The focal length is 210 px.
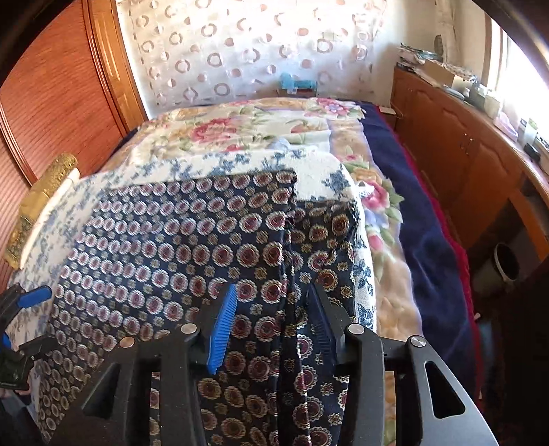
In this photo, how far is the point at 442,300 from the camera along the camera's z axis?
1.223ft

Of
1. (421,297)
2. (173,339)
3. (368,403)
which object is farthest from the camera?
(421,297)

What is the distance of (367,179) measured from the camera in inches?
26.12

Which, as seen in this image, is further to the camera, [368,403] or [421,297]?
[421,297]

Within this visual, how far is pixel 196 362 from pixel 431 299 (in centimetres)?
52.3

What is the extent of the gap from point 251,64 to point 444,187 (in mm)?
1770

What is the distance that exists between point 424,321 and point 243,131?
0.98 meters

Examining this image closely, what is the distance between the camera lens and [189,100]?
5.916ft

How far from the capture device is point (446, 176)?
0.99 m

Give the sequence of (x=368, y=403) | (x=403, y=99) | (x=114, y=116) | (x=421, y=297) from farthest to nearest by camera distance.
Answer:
(x=403, y=99)
(x=114, y=116)
(x=421, y=297)
(x=368, y=403)

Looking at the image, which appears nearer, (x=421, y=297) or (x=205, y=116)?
(x=421, y=297)

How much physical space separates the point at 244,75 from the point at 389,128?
53.64 inches

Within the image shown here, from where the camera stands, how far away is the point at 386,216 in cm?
56.4

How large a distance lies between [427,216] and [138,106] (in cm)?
254.4

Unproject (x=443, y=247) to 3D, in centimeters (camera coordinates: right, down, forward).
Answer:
(46.0, 5.9, 45.8)

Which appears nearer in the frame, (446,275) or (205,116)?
(446,275)

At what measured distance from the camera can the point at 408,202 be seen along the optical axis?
582 millimetres

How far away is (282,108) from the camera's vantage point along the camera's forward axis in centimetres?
109.0

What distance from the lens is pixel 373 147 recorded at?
79.4 centimetres

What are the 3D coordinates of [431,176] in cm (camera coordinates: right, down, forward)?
(105.2, -32.9, 116.5)

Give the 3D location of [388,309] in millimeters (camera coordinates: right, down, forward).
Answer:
(247, 183, 396)

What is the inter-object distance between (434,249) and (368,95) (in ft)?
5.61

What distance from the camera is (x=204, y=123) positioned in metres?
1.06
